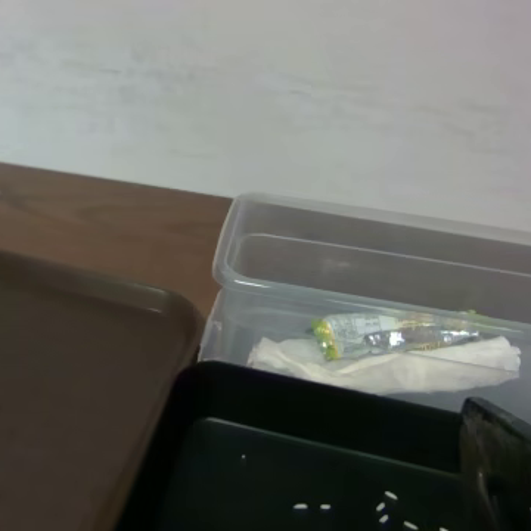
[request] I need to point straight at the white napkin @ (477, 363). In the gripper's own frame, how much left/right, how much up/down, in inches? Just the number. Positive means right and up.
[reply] 7.3, -5.2
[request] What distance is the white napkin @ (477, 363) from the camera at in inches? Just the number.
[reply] 13.3
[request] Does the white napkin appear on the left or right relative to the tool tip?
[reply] right
